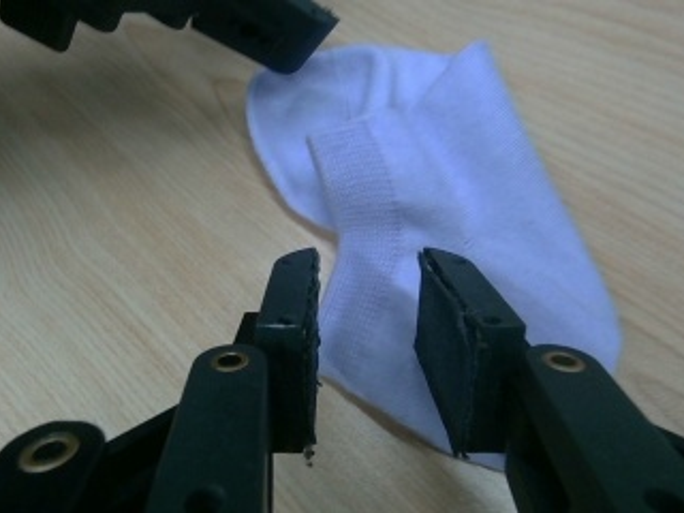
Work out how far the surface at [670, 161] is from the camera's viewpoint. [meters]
approx. 0.145 m

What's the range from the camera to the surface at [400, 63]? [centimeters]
approx. 16.4 cm

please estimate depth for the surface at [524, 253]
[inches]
approx. 4.0 in

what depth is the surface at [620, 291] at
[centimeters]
approx. 12.7 cm

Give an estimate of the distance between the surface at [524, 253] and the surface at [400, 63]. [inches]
approx. 3.7 in

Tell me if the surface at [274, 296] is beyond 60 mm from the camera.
yes

